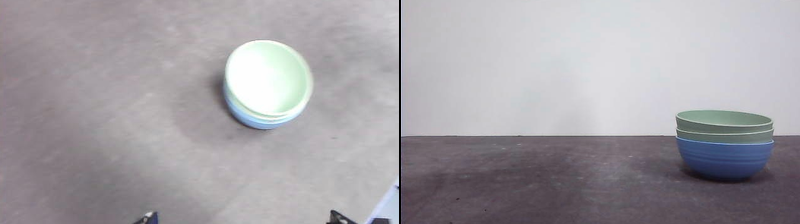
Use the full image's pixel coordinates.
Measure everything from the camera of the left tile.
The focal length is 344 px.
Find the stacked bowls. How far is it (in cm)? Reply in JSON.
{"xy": [268, 84], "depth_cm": 62.5}
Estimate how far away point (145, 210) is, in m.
0.512
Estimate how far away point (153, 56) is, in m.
0.648
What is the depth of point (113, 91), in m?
0.602
